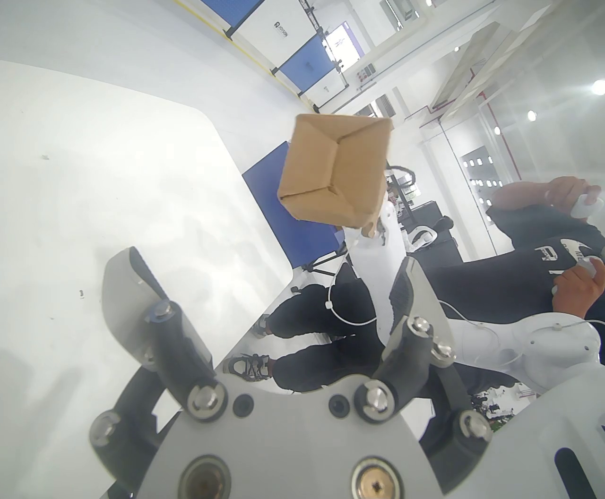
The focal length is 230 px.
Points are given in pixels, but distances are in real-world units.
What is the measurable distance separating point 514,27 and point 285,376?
6653 millimetres

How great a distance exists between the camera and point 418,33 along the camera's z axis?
4.29 m

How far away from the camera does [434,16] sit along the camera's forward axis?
4034 millimetres

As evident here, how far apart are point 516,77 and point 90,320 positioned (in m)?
7.69

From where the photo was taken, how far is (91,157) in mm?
357

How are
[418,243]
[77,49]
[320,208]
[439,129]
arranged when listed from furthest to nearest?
[439,129] → [418,243] → [77,49] → [320,208]

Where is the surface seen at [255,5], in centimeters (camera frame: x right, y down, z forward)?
(-52.4, -329.7, 283.0)

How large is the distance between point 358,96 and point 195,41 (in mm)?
4054

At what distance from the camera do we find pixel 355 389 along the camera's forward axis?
0.202ft

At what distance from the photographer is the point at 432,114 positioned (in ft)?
21.02

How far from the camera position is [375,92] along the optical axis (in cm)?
511.0

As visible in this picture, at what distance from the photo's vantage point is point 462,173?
6.12 meters

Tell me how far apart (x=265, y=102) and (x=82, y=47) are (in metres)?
2.50

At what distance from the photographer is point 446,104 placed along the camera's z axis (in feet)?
20.80

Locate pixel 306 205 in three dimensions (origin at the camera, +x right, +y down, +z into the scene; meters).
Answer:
(0.010, -0.037, 0.194)

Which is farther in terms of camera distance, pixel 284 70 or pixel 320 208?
pixel 284 70

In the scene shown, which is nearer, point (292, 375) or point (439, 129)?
point (292, 375)

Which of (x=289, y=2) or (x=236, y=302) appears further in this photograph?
(x=289, y=2)

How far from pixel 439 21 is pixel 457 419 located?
6.69 m

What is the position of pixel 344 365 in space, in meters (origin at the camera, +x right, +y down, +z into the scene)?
(0.191, 0.438, 0.840)

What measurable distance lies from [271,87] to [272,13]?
3.253ft

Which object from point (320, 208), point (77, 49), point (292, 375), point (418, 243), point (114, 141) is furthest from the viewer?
point (418, 243)

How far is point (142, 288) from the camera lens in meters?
0.08
